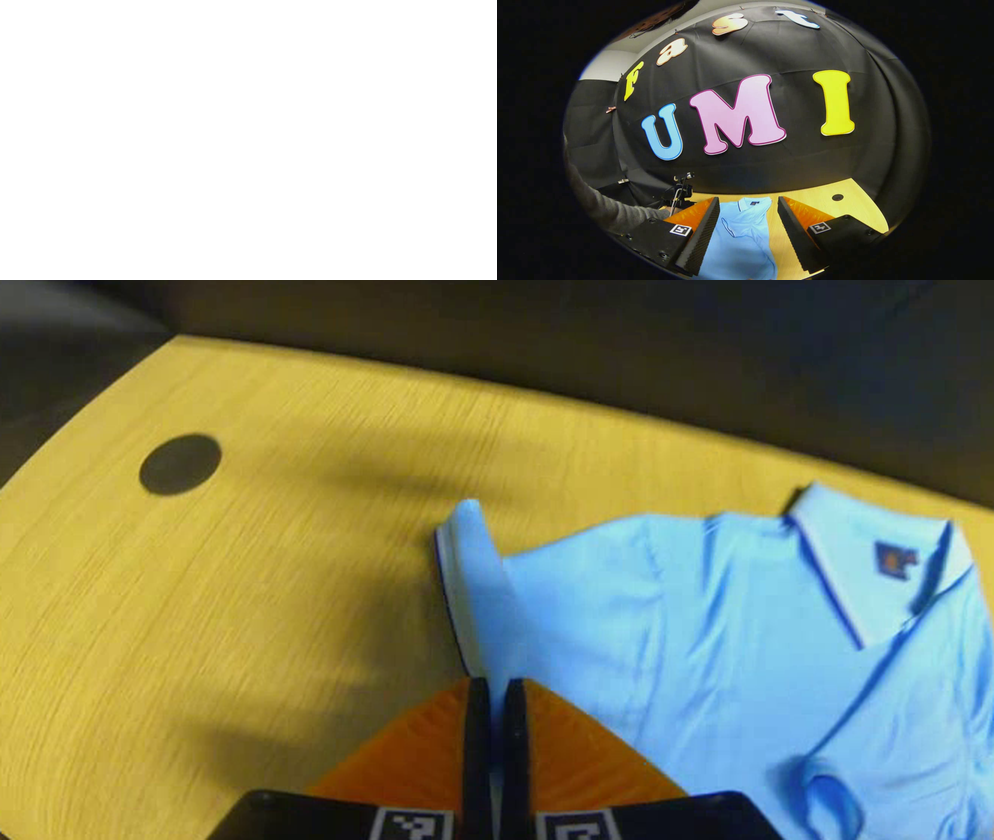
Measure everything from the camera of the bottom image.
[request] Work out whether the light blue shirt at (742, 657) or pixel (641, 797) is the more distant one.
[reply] light blue shirt at (742, 657)
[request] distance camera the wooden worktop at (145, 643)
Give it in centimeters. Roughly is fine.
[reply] 19
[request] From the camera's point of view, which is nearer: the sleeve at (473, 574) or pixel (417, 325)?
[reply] sleeve at (473, 574)
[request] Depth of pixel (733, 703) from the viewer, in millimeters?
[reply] 210
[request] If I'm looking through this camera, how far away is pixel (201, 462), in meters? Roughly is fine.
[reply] 0.25
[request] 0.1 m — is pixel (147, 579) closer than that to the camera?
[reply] nope
